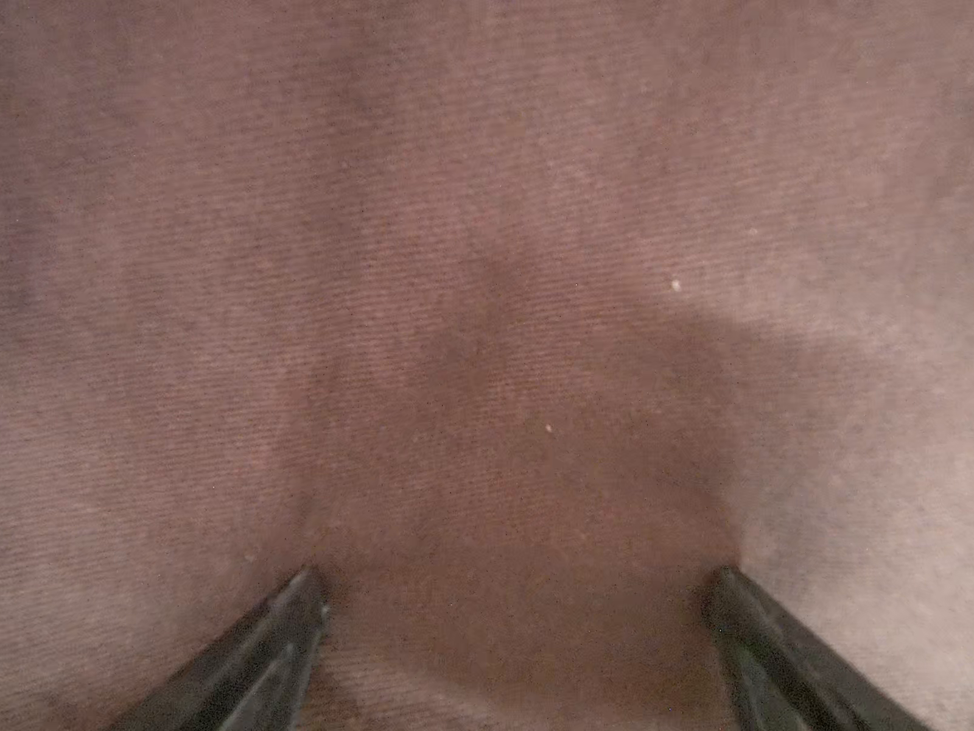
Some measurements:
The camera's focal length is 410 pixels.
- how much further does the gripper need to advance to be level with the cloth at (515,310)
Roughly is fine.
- ~2 cm
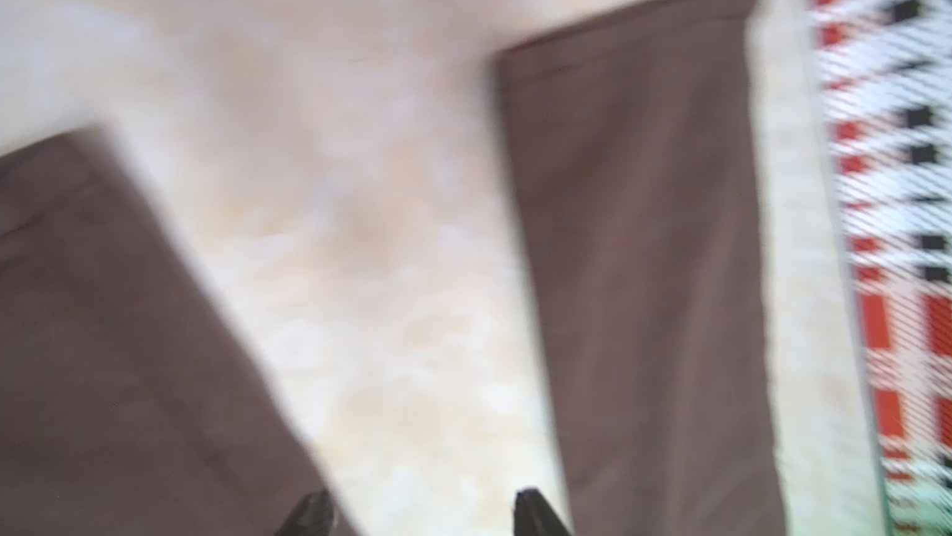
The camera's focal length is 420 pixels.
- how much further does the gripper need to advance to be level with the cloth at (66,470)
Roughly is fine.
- ~4 cm
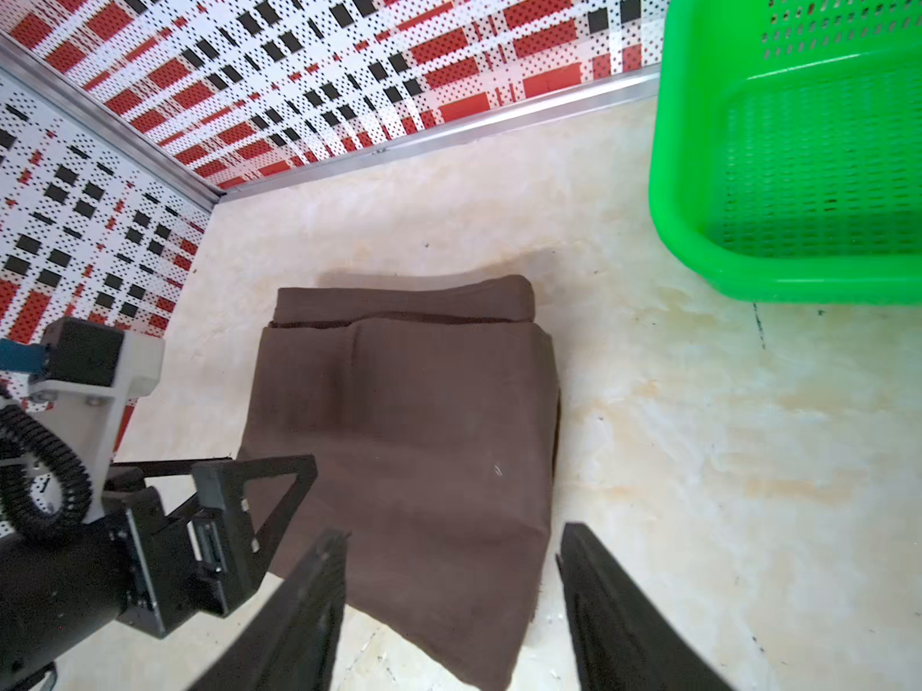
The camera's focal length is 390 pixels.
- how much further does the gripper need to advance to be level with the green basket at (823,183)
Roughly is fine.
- ~25 cm
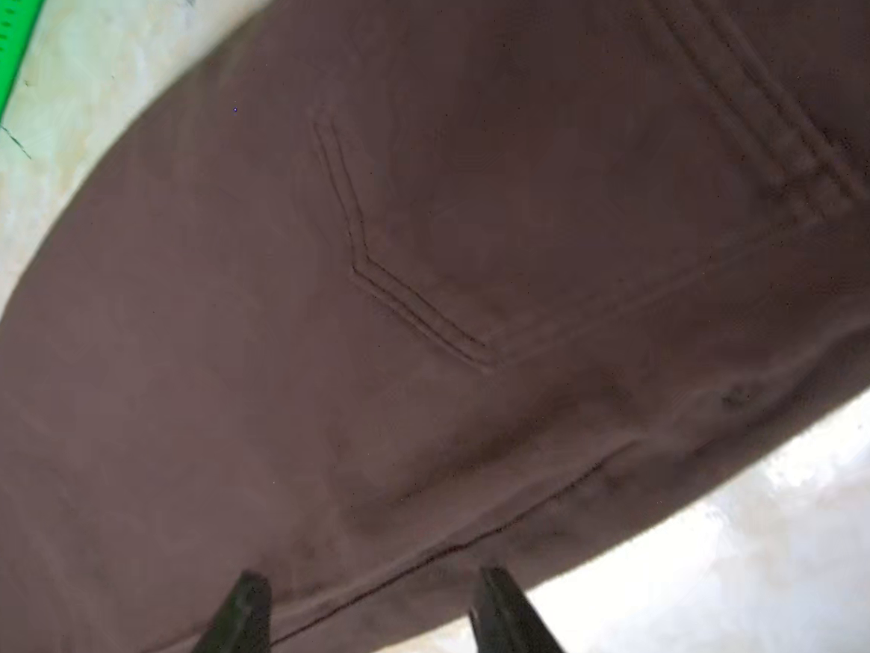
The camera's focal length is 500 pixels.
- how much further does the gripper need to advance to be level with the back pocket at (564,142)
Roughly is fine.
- ~10 cm
